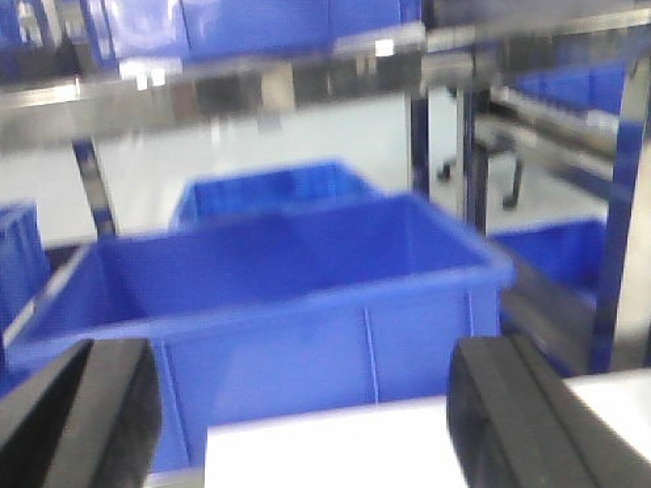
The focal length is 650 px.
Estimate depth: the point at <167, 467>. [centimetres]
The camera is 63.7 centimetres from the point at <167, 467>.
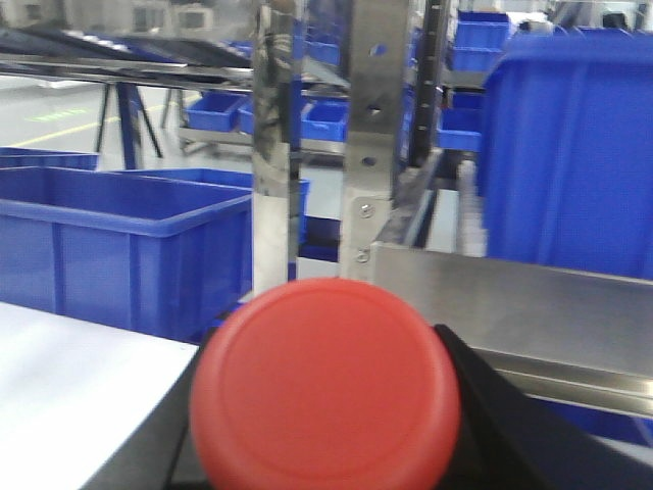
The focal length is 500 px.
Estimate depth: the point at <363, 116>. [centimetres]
The camera is 47.1 centimetres from the point at <363, 116>.
